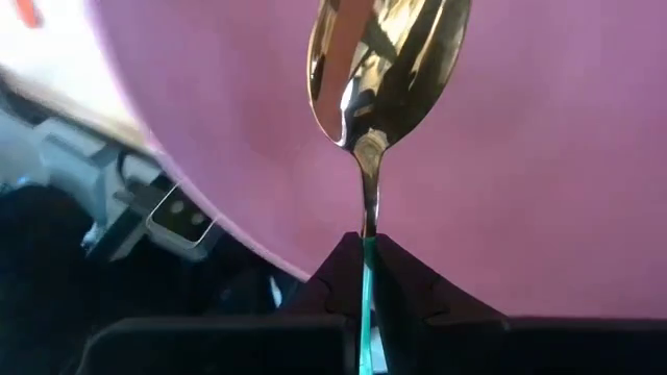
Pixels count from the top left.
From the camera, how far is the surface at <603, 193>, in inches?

Maybe 5.6 in.

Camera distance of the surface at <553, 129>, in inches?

Close to 5.1 in.

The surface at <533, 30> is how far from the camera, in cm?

It's 10.9 cm away.

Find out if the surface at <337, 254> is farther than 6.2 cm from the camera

Yes.

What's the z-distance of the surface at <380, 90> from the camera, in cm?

That's 9.2 cm.

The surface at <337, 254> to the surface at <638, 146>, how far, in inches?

I get 4.7 in.

